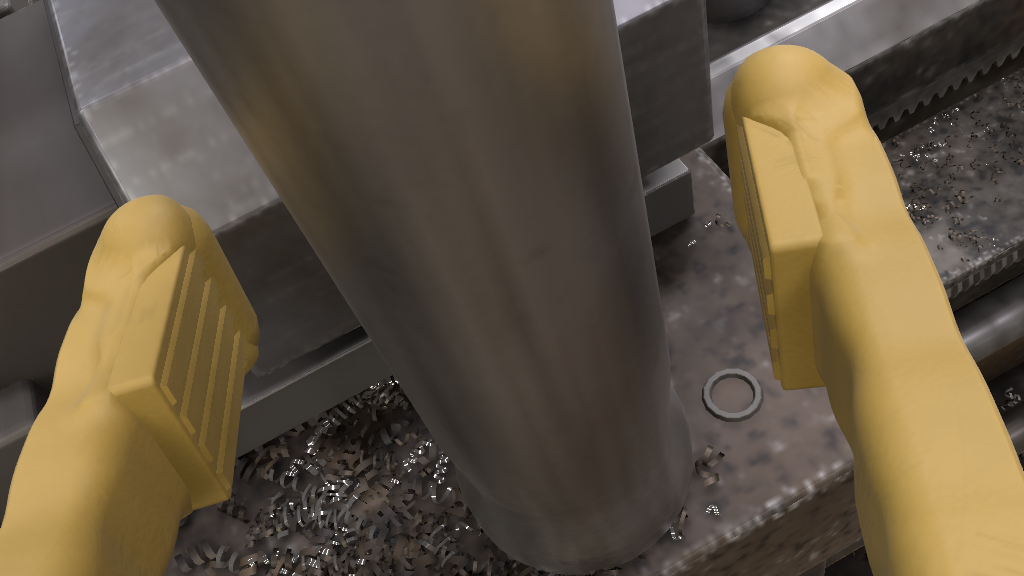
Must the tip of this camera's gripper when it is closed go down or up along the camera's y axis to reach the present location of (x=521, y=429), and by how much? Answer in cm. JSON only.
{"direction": "down", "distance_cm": 3.4}

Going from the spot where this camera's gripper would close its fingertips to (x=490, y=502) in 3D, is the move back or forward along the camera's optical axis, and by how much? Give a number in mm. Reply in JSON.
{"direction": "forward", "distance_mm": 56}

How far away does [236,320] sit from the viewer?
0.14 meters

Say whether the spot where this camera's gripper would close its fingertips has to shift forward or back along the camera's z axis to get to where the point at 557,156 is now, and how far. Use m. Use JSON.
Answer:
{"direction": "back", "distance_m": 0.028}

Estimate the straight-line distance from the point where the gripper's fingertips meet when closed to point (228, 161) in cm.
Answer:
6.2

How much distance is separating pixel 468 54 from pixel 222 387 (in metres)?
0.06

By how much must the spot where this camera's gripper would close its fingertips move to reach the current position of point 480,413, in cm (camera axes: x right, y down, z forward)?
(0.1, 3.0, 1.1)

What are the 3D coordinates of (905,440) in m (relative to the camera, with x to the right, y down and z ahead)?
(0.031, 0.012, 0.074)

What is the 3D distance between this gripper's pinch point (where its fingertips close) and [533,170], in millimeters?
30

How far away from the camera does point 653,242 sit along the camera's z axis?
250mm

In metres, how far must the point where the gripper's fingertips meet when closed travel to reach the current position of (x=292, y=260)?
0.06

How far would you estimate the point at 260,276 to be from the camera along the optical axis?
0.19 m

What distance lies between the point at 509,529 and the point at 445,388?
63 millimetres

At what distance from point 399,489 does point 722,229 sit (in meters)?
0.11

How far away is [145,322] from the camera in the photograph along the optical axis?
113 millimetres

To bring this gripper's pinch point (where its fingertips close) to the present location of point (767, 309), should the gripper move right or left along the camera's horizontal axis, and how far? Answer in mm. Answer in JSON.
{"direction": "right", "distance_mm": 34}

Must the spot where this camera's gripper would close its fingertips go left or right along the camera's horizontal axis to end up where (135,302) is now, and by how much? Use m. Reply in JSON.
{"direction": "left", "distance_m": 0.042}

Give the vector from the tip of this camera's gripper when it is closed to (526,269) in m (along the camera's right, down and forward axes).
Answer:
(0.007, 0.008, -0.017)

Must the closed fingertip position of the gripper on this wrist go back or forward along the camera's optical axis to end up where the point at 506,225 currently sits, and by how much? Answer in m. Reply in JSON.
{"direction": "back", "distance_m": 0.025}

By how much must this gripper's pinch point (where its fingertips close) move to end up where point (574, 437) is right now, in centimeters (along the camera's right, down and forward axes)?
(1.6, 3.6, 2.0)
